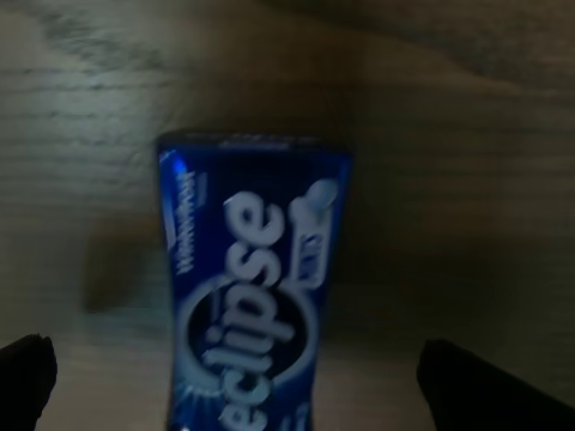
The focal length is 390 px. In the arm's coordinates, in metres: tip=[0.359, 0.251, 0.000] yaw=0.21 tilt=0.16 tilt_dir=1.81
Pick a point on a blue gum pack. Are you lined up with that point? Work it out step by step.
Blue gum pack: pixel (249, 275)
Where the gripper would land: (242, 339)
Error right in the image ~ 0.001 m
Error up in the image ~ 0.026 m
Image right, in the arm's axes = (cos(yaw), sin(yaw)) = (cos(0.21), sin(0.21)) = (0.978, 0.208)
Image up, in the arm's axes = (-sin(yaw), cos(yaw)) = (-0.208, 0.978)
Move = error right * image right + error up * image up = 0.001 * (0.978, 0.208) + 0.026 * (-0.208, 0.978) = (-0.004, 0.026) m
New position = tip + move = (0.359, 0.251) + (-0.004, 0.026) = (0.355, 0.277) m
Length of the move = sqrt((-0.004)**2 + 0.026**2) = 0.026 m
Lined up (within 0.02 m)? 0.026 >= 0.02, so no
